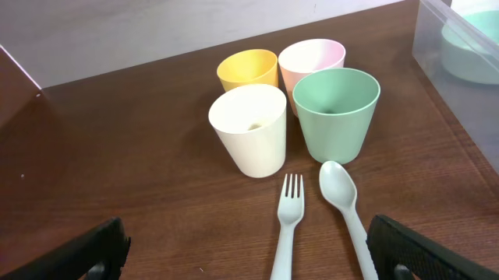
Q1. Would you agree or disagree with calling it a mistake to say the fork at 291,201 is right of the gripper from the camera's view? Answer in JSON.
A1. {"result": "disagree"}

Q2. If you push the fork at 291,201 sideways from its right side, as seen from the camera, does it move toward the gripper or away from the gripper? Answer in JSON.
A2. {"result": "toward the gripper"}

